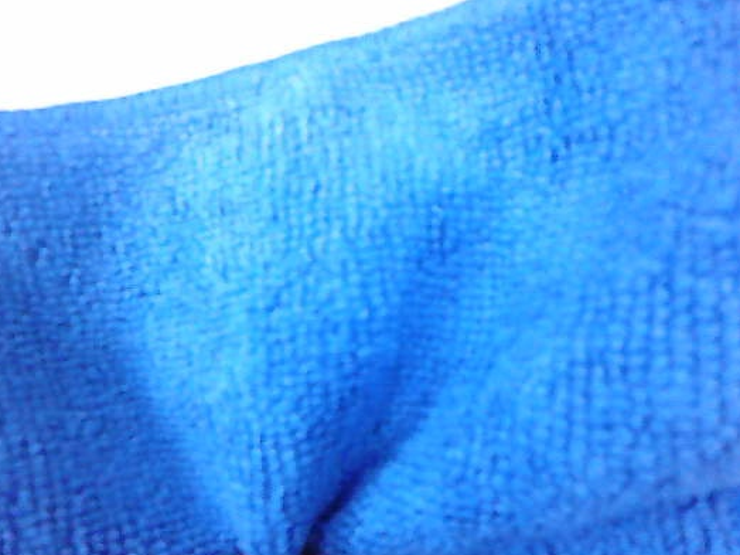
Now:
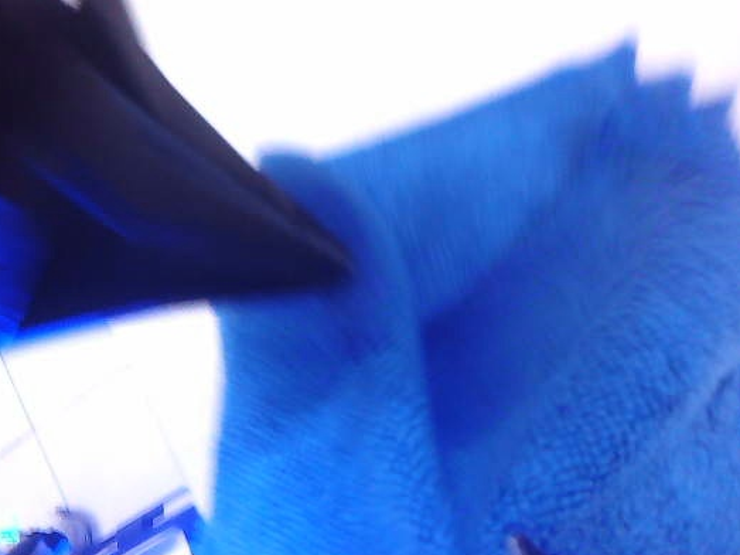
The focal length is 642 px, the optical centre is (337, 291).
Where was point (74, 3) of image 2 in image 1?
out of view
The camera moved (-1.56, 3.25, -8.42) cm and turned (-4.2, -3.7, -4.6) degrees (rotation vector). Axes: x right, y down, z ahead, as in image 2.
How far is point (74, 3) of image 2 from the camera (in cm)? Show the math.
In image 1: out of view, so can't triangulate
Estimated depth ~ 11.4 cm
